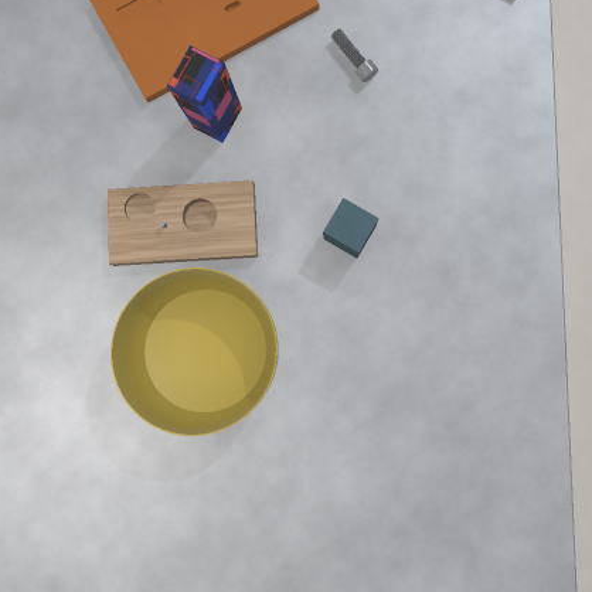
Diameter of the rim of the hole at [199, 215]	1.2 inches
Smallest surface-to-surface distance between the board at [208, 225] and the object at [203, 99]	1.6 inches
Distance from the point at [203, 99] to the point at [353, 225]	6.3 inches
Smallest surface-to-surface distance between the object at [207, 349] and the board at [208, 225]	0.7 inches
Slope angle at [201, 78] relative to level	0 deg
